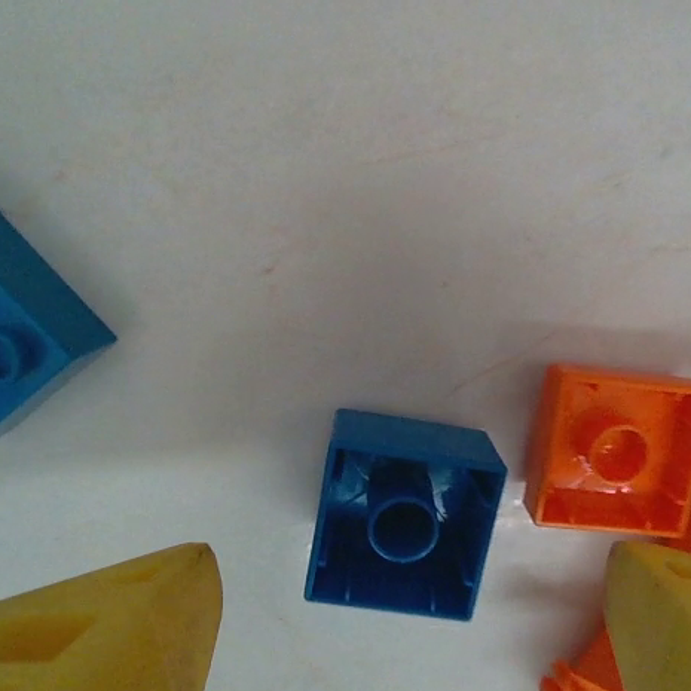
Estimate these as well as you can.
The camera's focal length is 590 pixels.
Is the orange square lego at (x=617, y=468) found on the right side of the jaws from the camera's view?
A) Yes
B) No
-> A
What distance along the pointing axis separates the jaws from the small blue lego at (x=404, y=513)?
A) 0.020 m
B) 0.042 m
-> A
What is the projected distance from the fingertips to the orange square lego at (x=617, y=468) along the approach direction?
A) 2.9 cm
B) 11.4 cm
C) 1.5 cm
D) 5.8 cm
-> A
